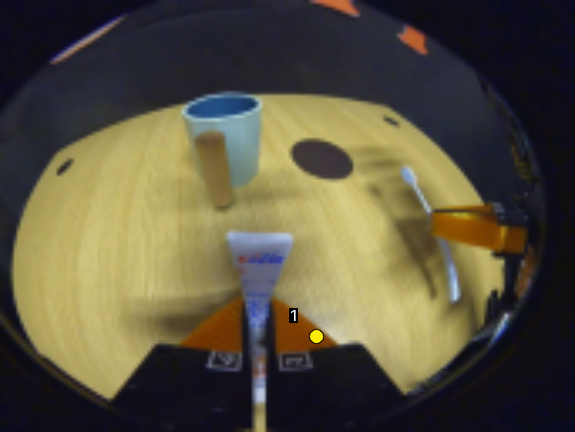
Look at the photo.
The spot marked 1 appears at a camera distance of 8.4 centimeters.
